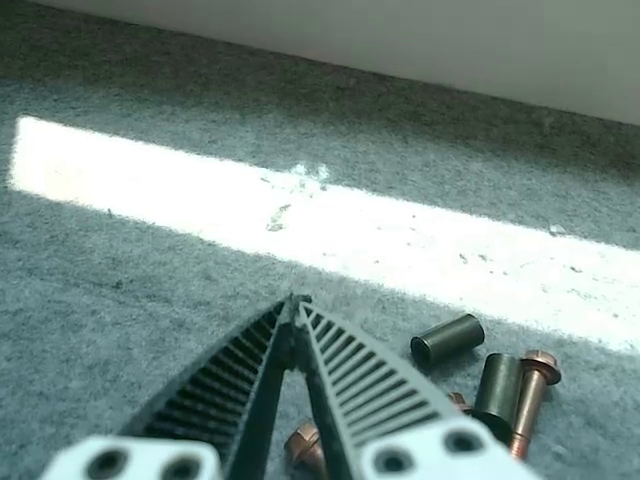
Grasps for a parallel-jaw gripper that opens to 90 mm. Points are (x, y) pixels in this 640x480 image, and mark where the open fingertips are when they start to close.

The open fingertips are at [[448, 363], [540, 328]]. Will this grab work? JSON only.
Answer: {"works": false, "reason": "finger_hits_object"}

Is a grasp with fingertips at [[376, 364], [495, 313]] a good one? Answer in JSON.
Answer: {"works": true}

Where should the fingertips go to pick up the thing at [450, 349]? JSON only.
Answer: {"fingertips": [[402, 375], [483, 318]]}

